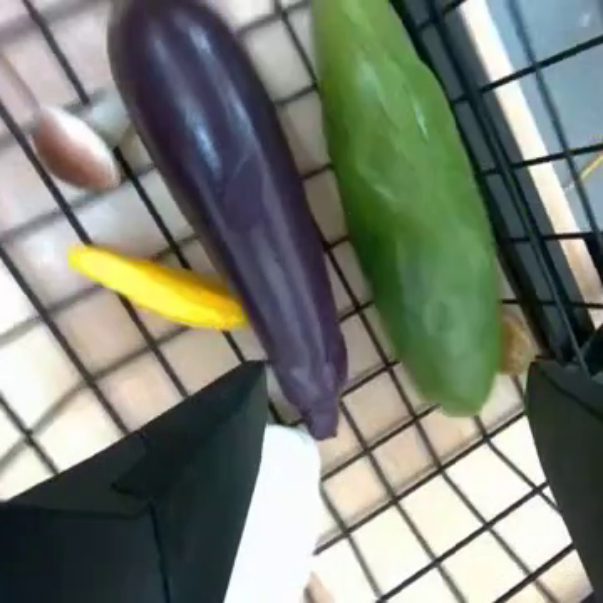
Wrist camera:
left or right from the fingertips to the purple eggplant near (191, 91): Left.
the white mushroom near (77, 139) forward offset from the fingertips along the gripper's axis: 7.7 cm.
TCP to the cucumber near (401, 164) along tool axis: 9.0 cm.
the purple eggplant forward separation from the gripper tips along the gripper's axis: 7.8 cm.
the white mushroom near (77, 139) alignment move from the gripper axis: Left by 9.7 cm / up by 4.2 cm.
